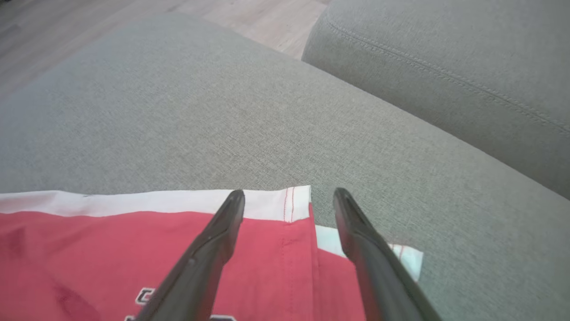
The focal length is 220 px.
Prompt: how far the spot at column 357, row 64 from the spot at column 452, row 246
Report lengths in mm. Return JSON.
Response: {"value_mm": 291}

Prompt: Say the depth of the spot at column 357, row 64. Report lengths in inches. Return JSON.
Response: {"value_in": 13.7}

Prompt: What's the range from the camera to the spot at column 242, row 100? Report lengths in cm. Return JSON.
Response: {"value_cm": 22.9}

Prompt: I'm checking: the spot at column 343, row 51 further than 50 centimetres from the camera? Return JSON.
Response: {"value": false}

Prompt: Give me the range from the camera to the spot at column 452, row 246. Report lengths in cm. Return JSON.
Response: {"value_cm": 14.1}

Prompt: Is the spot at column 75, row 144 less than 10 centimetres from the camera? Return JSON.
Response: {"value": false}

